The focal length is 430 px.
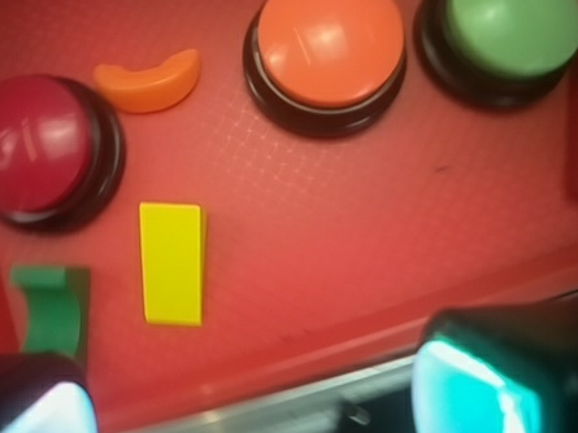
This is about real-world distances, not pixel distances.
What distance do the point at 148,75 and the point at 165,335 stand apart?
13.6cm

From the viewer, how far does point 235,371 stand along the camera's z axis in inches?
8.24

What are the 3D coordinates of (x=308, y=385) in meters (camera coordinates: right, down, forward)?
(0.010, 0.085, 0.213)

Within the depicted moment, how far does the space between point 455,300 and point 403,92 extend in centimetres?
11.4

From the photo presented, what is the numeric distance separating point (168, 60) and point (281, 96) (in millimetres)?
68

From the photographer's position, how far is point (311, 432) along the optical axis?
210 millimetres

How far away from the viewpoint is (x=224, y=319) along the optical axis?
218mm

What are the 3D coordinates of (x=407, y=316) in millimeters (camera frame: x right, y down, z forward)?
(59, 50, 216)

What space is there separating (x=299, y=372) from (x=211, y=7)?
0.671 ft

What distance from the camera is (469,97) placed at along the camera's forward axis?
23.6 centimetres

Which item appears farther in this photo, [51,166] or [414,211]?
[414,211]

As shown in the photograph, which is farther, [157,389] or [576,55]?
[576,55]

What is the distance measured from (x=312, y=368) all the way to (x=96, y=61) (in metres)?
0.20

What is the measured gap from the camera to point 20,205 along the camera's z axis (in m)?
0.20

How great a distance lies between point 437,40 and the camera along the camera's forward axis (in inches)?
8.94

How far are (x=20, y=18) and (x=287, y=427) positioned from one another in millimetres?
274

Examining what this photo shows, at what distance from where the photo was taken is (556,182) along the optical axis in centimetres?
23.7

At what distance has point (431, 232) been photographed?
229mm

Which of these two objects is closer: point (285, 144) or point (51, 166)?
point (51, 166)

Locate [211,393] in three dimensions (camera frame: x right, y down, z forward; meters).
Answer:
(-0.038, 0.087, 0.204)

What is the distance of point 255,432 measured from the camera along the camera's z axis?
0.21 meters
